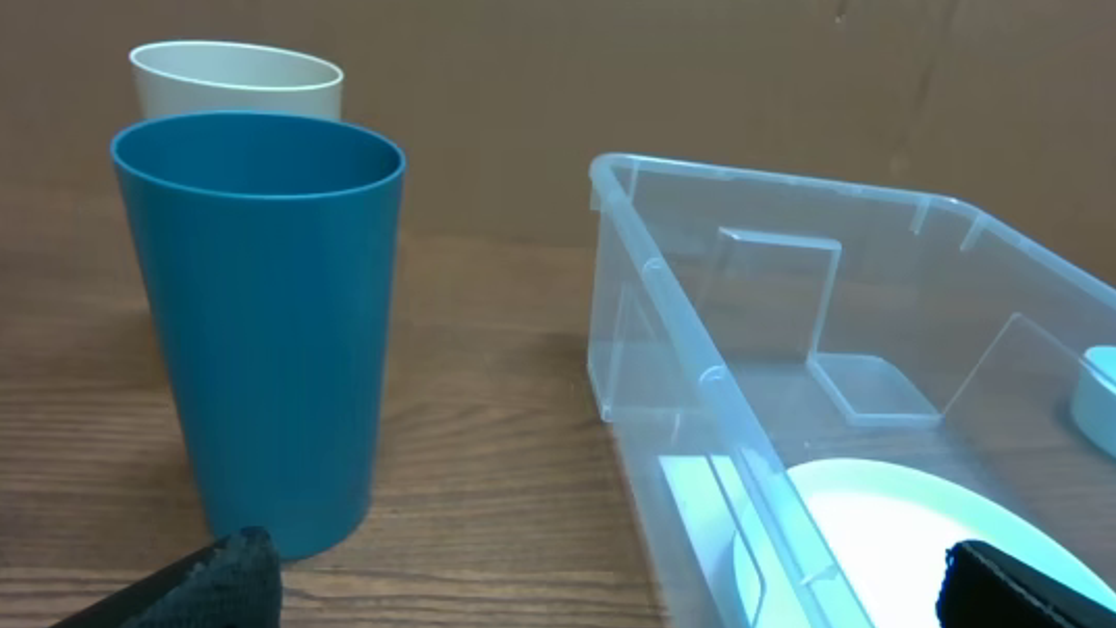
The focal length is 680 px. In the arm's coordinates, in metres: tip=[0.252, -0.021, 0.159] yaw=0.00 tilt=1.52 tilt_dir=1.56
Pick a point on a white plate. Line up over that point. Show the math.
White plate: at (892, 512)
Going straight down, the gripper lands: below the image
Offset right in the image ≈ 0.172 m
Offset up in the image ≈ 0.185 m
Image right, in the arm's axes = (cos(yaw), sin(yaw)) = (cos(0.00), sin(0.00)) = (1.000, 0.000)
Image up, in the arm's axes = (-sin(yaw), cos(yaw)) = (0.000, 1.000)
Move = offset right · image right + offset up · image up = 0.172 · (1.000, 0.000) + 0.185 · (0.000, 1.000) = (0.172, 0.185) m
Target = tip + move = (0.252, -0.021) + (0.172, 0.185) = (0.424, 0.164) m
Length of the move = √(0.172² + 0.185²) = 0.253 m
Lined up already (within 0.02 m)? 0.253 ≥ 0.02, so no
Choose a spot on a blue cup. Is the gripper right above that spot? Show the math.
Blue cup: at (310, 246)
Going straight down, the gripper lands: below the image
Offset right in the image ≈ -0.091 m
Offset up in the image ≈ 0.128 m
Image right, in the arm's axes = (cos(yaw), sin(yaw)) = (cos(0.00), sin(0.00)) = (1.000, 0.000)
Image up, in the arm's axes = (-sin(yaw), cos(yaw)) = (0.000, 1.000)
Move = offset right · image right + offset up · image up = -0.091 · (1.000, 0.000) + 0.128 · (0.000, 1.000) = (-0.091, 0.128) m
Target = tip + move = (0.252, -0.021) + (-0.091, 0.128) = (0.161, 0.107) m
Length of the move = √((-0.091)² + 0.128²) = 0.157 m
Lined up (within 0.02 m)? 0.157 ≥ 0.02, so no
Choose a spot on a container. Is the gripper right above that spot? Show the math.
Container: at (836, 323)
Going straight down, the gripper lands: below the image
Offset right in the image ≈ 0.193 m
Offset up in the image ≈ 0.369 m
Image right, in the arm's axes = (cos(yaw), sin(yaw)) = (cos(0.00), sin(0.00)) = (1.000, 0.000)
Image up, in the arm's axes = (-sin(yaw), cos(yaw)) = (0.000, 1.000)
Move = offset right · image right + offset up · image up = 0.193 · (1.000, 0.000) + 0.369 · (0.000, 1.000) = (0.193, 0.369) m
Target = tip + move = (0.252, -0.021) + (0.193, 0.369) = (0.445, 0.348) m
Length of the move = √(0.193² + 0.369²) = 0.416 m
Lined up (within 0.02 m)? 0.416 ≥ 0.02, so no
